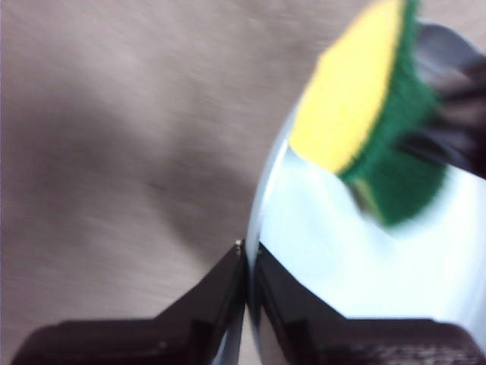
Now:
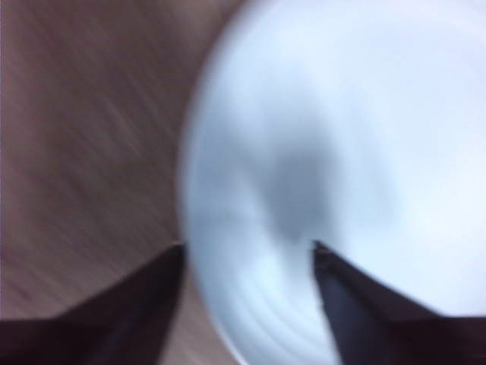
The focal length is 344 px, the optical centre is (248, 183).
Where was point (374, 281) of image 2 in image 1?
on the gripper
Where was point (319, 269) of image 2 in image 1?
on the gripper
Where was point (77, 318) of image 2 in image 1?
on the gripper
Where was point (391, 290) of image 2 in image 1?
on the gripper
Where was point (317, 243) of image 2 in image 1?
on the gripper
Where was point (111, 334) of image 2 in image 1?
on the gripper
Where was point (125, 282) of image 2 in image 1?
on the gripper
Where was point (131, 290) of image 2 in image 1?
on the gripper
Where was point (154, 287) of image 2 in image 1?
on the gripper
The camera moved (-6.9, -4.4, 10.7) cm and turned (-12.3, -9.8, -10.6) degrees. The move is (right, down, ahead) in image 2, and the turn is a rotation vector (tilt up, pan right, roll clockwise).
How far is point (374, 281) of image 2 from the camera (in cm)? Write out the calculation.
In image 1: it moves with the camera, so can't triangulate
Depth by eye ≈ 9.7 cm
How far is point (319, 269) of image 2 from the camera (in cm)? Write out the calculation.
In image 1: it moves with the camera, so can't triangulate
Depth by eye ≈ 12.2 cm
